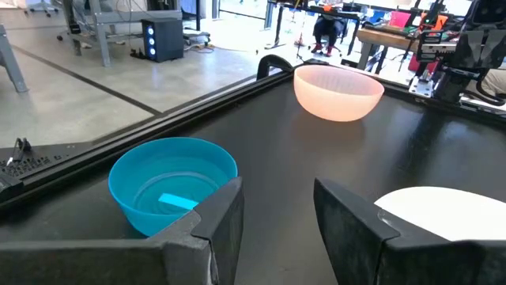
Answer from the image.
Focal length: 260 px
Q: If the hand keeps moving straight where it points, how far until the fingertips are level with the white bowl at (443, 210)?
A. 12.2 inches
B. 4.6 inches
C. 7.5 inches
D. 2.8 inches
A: D. 2.8 inches
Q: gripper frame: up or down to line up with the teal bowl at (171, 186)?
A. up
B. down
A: B. down
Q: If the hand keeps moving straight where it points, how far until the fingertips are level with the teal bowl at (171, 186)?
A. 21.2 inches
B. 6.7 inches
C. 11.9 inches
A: B. 6.7 inches
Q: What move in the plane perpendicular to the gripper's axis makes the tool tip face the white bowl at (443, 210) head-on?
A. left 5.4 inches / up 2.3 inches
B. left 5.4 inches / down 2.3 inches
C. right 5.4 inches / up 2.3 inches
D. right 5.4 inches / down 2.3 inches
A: D. right 5.4 inches / down 2.3 inches
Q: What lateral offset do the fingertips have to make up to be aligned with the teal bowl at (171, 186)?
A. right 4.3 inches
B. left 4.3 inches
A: B. left 4.3 inches
